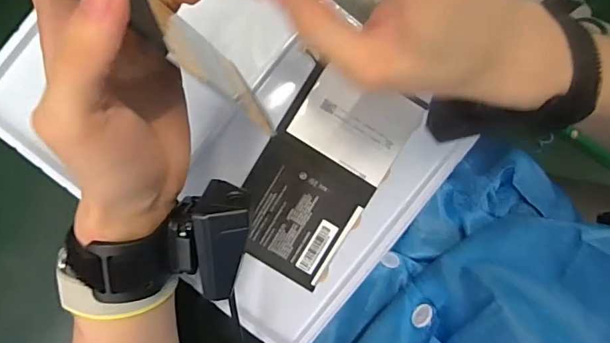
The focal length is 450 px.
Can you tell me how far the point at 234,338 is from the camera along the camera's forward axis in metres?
0.375

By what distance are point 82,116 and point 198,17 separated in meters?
0.189

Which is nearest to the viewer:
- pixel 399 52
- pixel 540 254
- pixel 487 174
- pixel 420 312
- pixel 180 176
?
pixel 399 52

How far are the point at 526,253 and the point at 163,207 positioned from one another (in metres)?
0.253

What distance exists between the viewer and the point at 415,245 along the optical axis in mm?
443

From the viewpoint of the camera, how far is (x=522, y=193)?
0.434m

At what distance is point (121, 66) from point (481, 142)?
0.348 metres

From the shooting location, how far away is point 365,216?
0.359 m

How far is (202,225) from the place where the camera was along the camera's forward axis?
9.53 inches

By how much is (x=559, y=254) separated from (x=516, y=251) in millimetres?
35

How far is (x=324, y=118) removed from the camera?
1.158ft

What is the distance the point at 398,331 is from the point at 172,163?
0.239 metres

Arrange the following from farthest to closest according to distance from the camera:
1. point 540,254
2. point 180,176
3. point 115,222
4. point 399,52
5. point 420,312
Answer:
1. point 420,312
2. point 540,254
3. point 180,176
4. point 115,222
5. point 399,52

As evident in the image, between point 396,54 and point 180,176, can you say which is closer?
point 396,54

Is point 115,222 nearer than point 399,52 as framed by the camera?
No

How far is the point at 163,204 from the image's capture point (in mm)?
244

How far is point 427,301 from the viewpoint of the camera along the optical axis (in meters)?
0.368

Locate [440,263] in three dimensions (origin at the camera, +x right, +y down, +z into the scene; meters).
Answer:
(0.118, 0.080, 0.390)

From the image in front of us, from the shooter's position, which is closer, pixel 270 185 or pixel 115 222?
pixel 115 222

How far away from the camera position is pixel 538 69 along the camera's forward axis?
21.0 centimetres

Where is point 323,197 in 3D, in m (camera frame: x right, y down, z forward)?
(0.015, 0.021, 0.356)

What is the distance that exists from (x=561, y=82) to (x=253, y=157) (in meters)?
0.217

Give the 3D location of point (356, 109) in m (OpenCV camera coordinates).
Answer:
(0.040, -0.048, 0.351)
